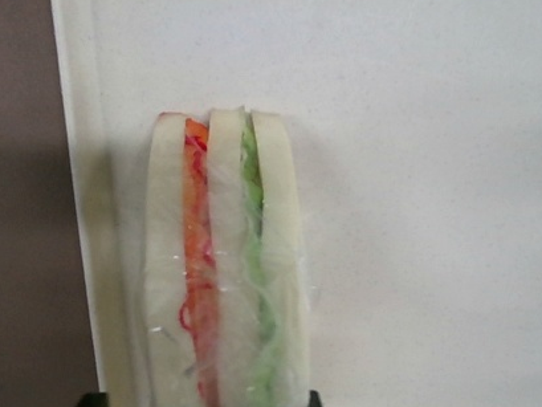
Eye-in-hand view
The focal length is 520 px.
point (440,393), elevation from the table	0cm
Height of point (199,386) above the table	9cm
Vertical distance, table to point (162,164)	5cm
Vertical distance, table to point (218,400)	9cm
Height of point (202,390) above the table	9cm
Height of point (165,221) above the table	6cm
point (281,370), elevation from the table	9cm
